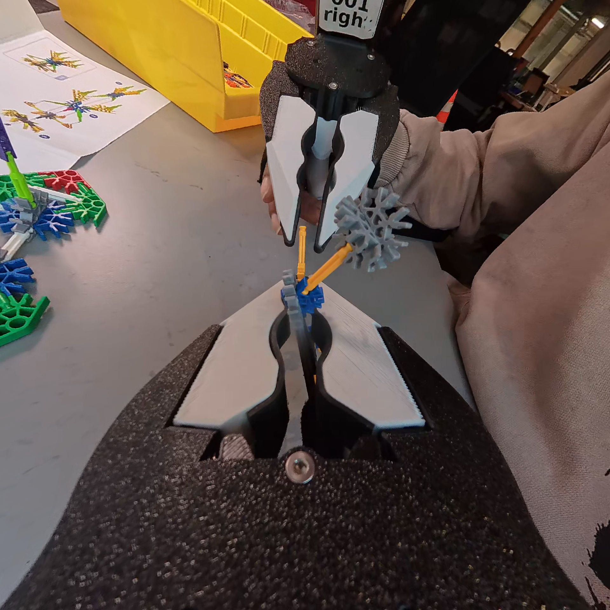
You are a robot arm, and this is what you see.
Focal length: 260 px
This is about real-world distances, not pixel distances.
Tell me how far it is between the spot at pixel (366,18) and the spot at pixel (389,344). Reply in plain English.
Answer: Somewhere around 218 mm.
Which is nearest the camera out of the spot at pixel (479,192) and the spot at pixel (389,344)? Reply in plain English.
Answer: I'd say the spot at pixel (389,344).
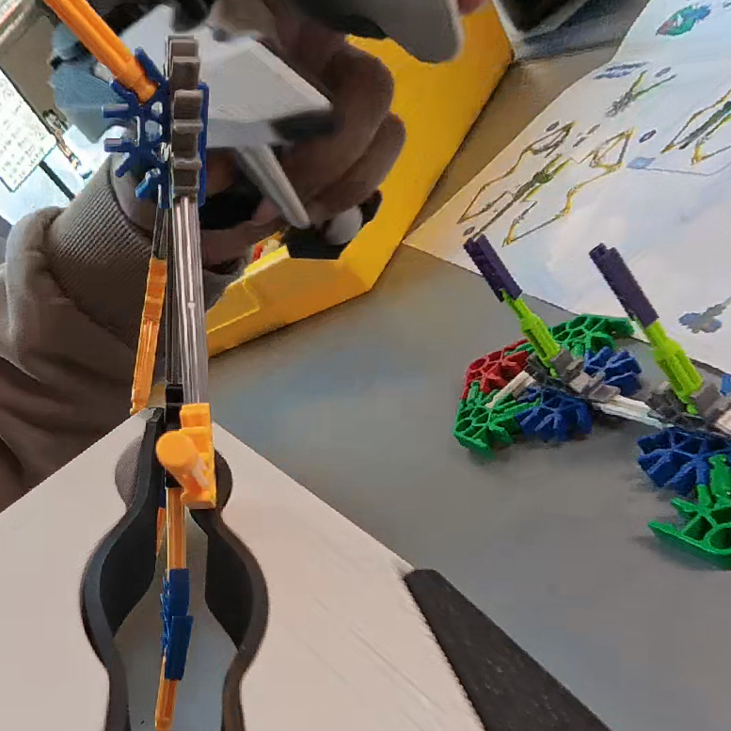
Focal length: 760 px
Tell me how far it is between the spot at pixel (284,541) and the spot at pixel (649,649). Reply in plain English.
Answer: Somewhere around 124 mm.
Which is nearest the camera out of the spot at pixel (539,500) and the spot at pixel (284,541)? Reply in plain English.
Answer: I'd say the spot at pixel (284,541).
